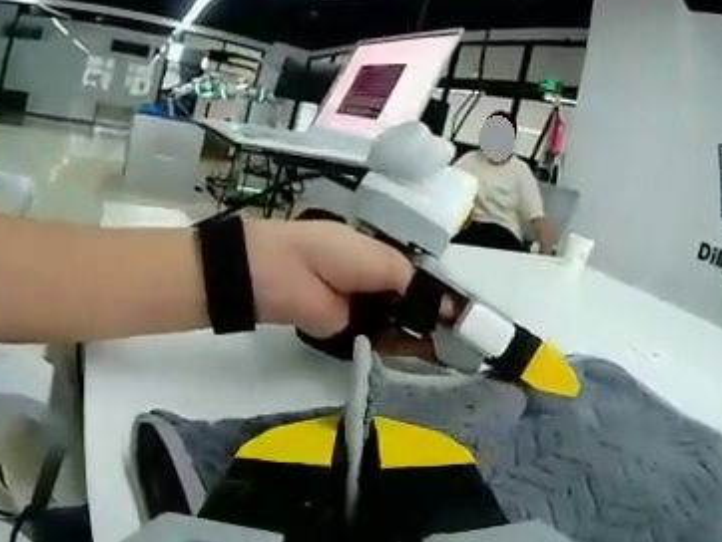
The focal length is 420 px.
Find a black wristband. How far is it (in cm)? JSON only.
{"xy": [222, 238], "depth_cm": 20.6}
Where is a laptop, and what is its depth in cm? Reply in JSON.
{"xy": [385, 86], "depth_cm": 70.8}
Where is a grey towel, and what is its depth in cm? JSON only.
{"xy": [643, 485], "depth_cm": 15.2}
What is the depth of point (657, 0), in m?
1.964
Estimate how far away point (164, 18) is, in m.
5.069
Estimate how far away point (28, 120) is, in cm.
472.7
